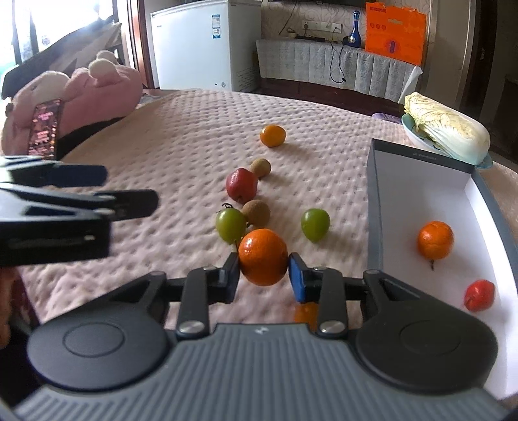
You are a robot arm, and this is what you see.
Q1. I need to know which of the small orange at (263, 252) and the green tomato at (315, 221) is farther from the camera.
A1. green tomato

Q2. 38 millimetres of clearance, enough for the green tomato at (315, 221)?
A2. yes

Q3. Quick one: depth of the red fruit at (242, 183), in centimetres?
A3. 24.6

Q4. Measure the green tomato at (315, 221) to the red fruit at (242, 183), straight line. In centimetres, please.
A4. 8.5

